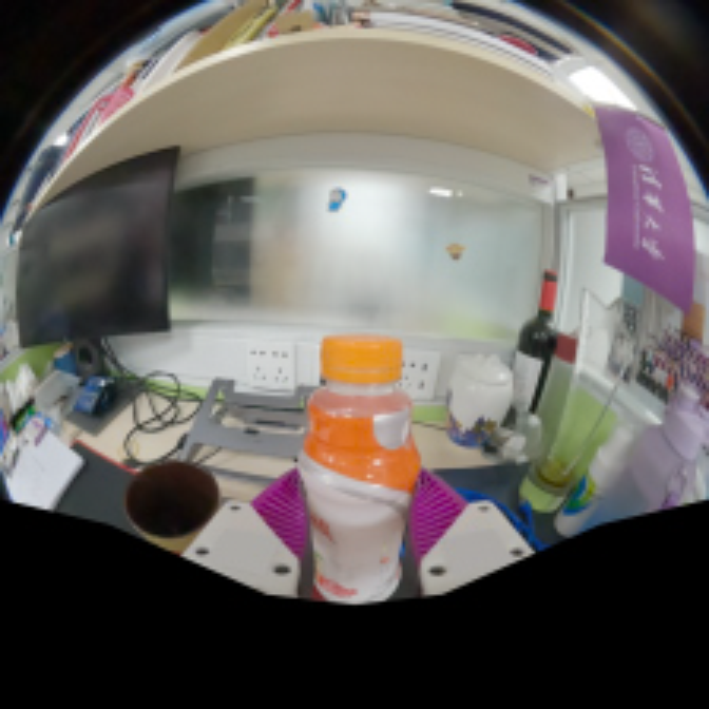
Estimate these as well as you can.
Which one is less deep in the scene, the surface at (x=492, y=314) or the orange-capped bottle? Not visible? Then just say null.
The orange-capped bottle, by the look of it.

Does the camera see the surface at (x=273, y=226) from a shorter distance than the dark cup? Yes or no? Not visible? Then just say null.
No.

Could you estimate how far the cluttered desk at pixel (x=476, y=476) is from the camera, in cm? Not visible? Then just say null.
About 34 cm.

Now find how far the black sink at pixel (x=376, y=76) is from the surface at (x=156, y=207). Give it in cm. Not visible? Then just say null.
null

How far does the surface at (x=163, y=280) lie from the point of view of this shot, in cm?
About 35 cm.

